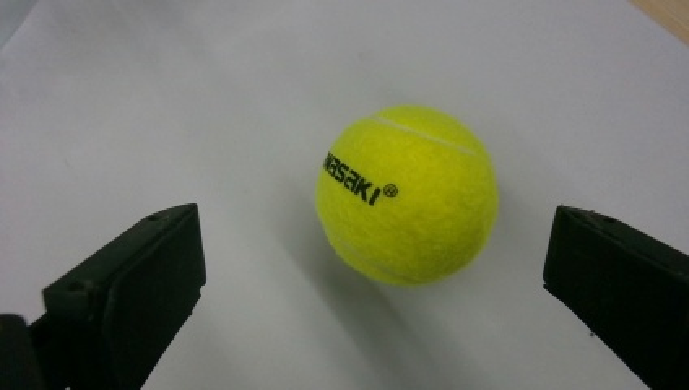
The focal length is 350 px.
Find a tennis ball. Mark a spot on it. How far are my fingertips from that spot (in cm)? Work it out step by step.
Where the fingertips would meet: pixel (371, 215), depth ~ 11.2 cm
Tennis ball: pixel (408, 187), depth ~ 10.3 cm
Ahead = object depth - fingertip depth = 10.3 - 11.2 = -0.9 cm
Right of the fingertips ~ 1.0 cm
Down from the fingertips ~ -0.9 cm
Total distance = sqrt(ahead**2 + right**2 + down**2) = sqrt((-0.9)**2 + 1.0**2 + (-0.9)**2) = 1.6 cm
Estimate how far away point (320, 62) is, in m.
0.190
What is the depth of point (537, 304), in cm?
15.4
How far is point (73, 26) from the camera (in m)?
0.197
